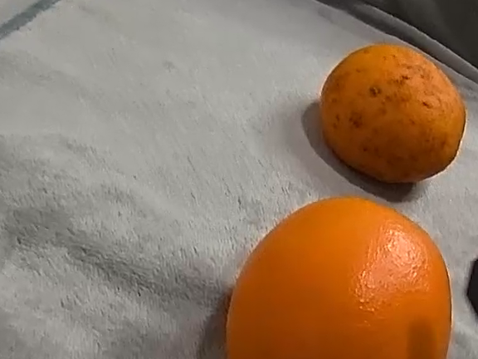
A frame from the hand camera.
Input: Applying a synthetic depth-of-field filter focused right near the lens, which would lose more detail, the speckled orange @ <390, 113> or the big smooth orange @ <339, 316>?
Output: The speckled orange
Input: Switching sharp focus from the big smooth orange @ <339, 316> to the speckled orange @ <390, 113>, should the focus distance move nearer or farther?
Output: Farther
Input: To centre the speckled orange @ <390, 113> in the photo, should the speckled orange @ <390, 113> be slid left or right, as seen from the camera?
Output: Left
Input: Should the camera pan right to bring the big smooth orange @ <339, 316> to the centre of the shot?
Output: Yes
